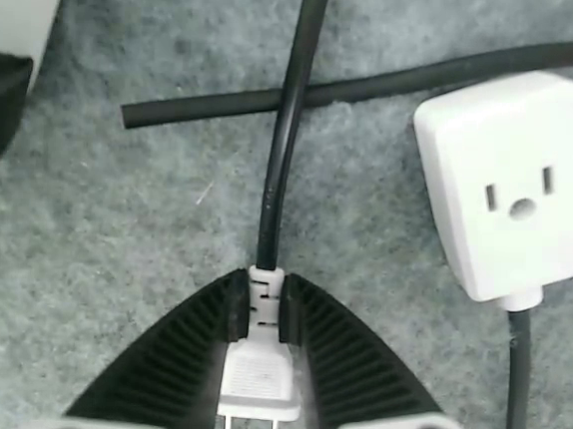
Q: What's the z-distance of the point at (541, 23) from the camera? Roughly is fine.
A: ~4 inches
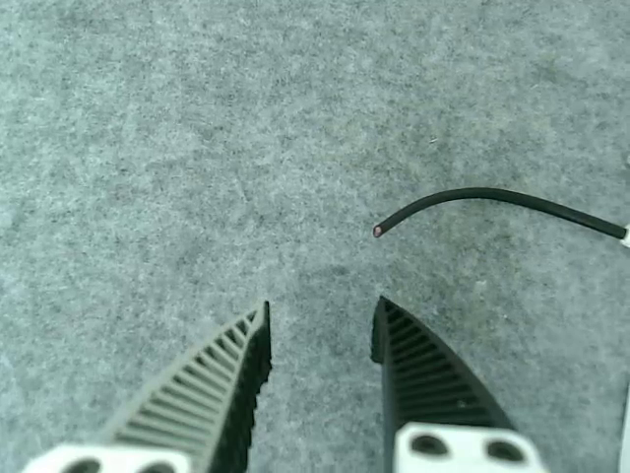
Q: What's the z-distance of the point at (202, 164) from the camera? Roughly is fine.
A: ~8 inches
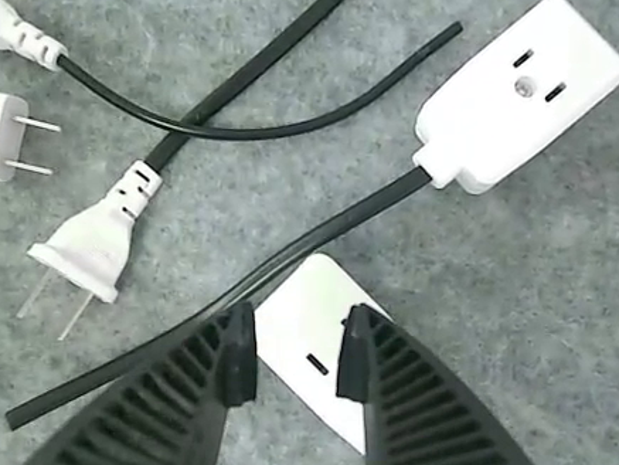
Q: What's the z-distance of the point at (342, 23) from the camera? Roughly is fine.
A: ~7 inches
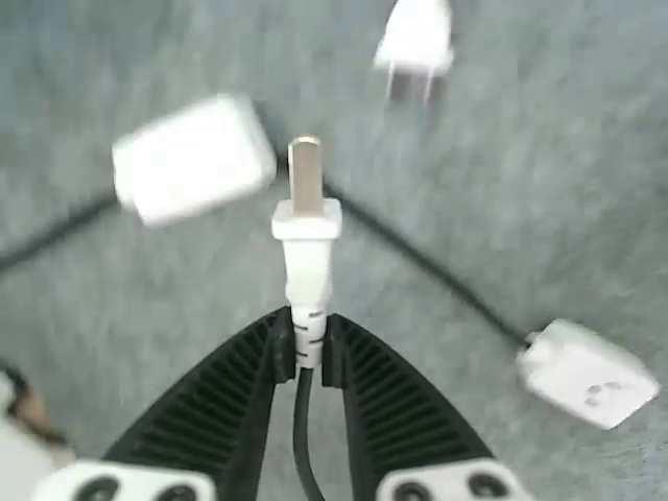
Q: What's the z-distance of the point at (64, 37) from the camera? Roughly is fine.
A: ~6 inches
